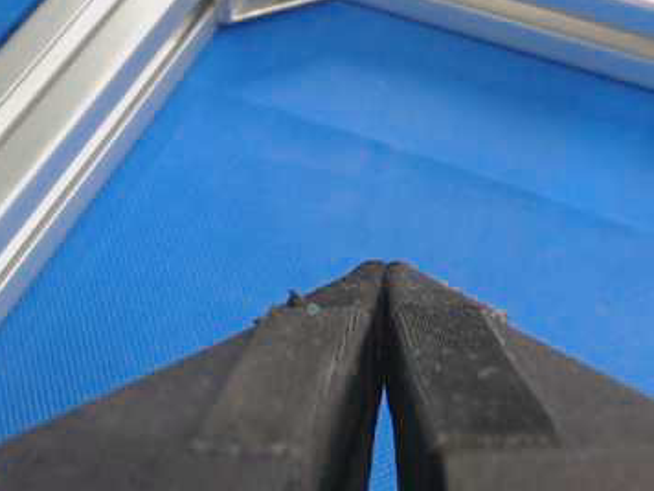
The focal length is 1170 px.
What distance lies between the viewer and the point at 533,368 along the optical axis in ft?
0.321

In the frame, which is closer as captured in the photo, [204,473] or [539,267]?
[204,473]

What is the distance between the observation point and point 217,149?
0.298m

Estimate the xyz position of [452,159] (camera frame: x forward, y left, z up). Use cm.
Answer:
(29.8, -3.2, 2.2)

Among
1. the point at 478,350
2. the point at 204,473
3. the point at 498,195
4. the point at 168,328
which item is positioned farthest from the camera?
the point at 498,195

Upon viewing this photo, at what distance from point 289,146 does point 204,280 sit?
4.8 cm

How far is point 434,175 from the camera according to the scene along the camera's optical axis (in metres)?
0.294

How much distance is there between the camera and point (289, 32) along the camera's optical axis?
328 mm

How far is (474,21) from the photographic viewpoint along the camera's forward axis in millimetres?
321

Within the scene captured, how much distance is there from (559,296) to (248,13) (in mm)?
118

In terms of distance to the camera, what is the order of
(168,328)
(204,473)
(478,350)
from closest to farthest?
(204,473) → (478,350) → (168,328)

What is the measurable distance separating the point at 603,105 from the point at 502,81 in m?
0.028

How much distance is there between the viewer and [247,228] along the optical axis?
0.281m

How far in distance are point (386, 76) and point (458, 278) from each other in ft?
0.233

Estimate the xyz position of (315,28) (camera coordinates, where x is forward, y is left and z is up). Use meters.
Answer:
(0.329, 0.003, 0.061)

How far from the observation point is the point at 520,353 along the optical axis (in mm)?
103

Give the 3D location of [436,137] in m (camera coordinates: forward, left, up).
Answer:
(0.303, -0.028, 0.028)

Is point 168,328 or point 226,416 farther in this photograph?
point 168,328

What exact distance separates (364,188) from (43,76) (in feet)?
0.268

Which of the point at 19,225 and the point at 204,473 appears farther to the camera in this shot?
the point at 19,225

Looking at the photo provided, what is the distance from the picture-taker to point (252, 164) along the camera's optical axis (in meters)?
0.295

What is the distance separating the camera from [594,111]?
0.311m

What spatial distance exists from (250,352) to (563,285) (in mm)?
181
